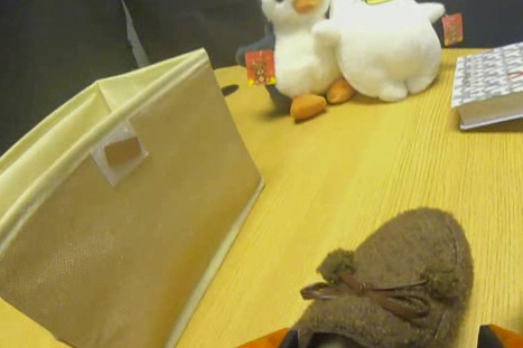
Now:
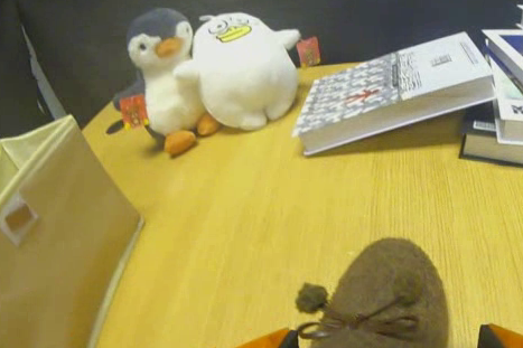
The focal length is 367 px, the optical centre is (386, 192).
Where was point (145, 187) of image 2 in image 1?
[266, 147]
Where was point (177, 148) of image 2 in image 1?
[304, 112]
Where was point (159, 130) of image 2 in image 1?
[286, 91]
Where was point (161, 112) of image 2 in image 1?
[293, 71]
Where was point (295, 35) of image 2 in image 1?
[439, 9]
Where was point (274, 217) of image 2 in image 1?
[435, 191]
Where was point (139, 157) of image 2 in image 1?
[254, 120]
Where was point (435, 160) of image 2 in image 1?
out of view
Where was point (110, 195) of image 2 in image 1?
[232, 148]
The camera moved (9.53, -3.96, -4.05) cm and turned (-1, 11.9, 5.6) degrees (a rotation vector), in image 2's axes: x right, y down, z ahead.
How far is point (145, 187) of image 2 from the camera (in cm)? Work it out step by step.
Match in image 1: (266, 147)
Lens distortion: too large to triangulate
Depth by eye ≈ 45.2 cm
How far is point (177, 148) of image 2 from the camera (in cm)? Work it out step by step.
Match in image 1: (304, 112)
Lens distortion: too large to triangulate
Depth by eye ≈ 48.6 cm
